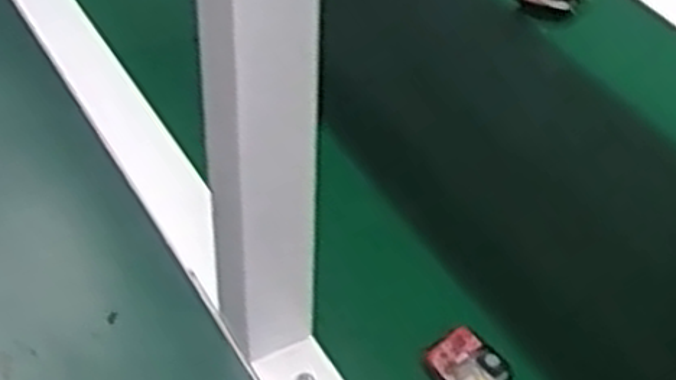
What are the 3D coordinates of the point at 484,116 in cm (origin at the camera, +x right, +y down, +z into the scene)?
(12.8, -6.4, 94.1)

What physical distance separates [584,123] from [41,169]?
46.3 cm

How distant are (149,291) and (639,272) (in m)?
0.521

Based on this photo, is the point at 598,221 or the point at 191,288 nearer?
the point at 191,288

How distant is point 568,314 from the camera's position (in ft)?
3.318

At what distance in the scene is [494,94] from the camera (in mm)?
925

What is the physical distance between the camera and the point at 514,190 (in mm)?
977

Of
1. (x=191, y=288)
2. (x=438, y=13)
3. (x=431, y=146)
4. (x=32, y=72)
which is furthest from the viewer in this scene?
(x=431, y=146)

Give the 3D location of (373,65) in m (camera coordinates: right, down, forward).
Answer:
(0.030, -0.106, 0.917)

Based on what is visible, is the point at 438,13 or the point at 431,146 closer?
the point at 438,13

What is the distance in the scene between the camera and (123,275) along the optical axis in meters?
0.639

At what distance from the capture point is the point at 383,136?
973 millimetres

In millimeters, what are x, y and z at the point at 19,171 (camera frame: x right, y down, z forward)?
(-211, -13, 725)

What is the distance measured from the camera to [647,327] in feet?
3.253

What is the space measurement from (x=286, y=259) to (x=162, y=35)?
0.278 metres

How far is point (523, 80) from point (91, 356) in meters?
0.465

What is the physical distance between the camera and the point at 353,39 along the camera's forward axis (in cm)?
89.7

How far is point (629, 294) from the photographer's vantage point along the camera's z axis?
98.9 cm

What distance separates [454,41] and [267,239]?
400mm

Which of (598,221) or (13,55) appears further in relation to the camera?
(598,221)

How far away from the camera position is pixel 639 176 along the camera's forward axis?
0.948 meters

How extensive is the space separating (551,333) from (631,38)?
0.983 ft

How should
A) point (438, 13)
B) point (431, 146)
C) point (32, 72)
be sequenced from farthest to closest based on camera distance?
point (431, 146), point (438, 13), point (32, 72)
